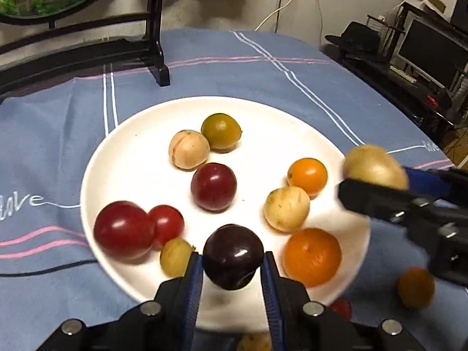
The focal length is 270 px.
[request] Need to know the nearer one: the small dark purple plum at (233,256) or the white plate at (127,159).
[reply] small dark purple plum
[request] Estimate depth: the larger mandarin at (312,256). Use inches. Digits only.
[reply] 6.8
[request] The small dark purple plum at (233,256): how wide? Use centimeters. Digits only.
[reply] 2.5
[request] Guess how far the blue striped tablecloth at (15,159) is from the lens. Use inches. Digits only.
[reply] 9.0
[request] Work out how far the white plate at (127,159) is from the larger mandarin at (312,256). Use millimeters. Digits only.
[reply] 187
